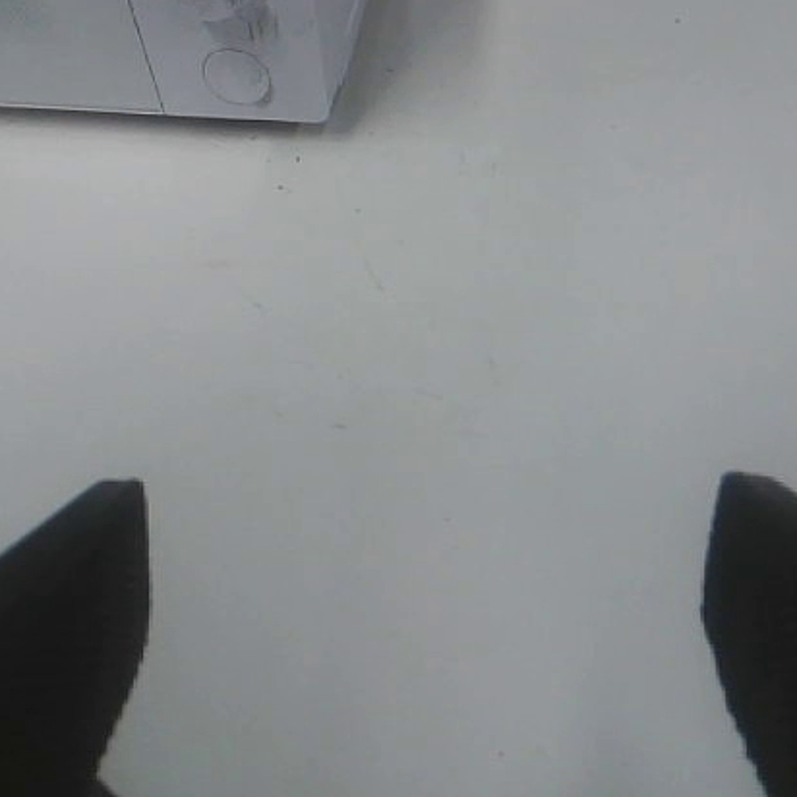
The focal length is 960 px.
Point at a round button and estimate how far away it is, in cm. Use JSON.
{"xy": [236, 76], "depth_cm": 50.8}
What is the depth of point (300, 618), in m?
0.368
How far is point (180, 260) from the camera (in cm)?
49.0
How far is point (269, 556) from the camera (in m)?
0.385
